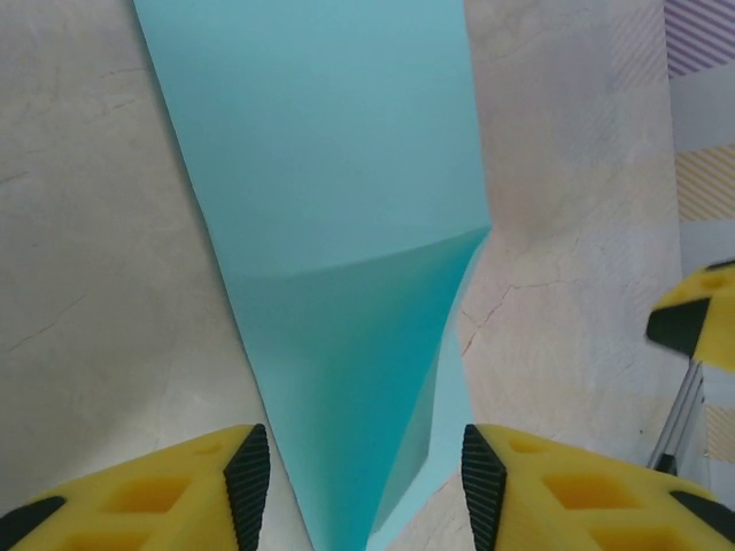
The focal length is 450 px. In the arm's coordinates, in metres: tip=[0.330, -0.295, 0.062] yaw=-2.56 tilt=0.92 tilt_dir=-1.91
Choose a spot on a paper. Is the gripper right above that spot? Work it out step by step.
Paper: at (323, 114)
Going straight down, the gripper lands at: (248, 411)
Gap right in the image ≈ 0.024 m
Gap up in the image ≈ 0.089 m
Image right, in the arm's axes = (cos(yaw), sin(yaw)) = (cos(-2.56), sin(-2.56)) = (-0.836, -0.549)
Image up, in the arm's axes = (-sin(yaw), cos(yaw)) = (0.549, -0.836)
Move = gap right · image right + gap up · image up = 0.024 · (-0.836, -0.549) + 0.089 · (0.549, -0.836) = (0.029, -0.088) m
New position = tip + move = (0.330, -0.295) + (0.029, -0.088) = (0.359, -0.383) m
Length of the move = √(0.029² + (-0.088)²) = 0.093 m
Lined up (within 0.02 m)? 0.093 ≥ 0.02, so no
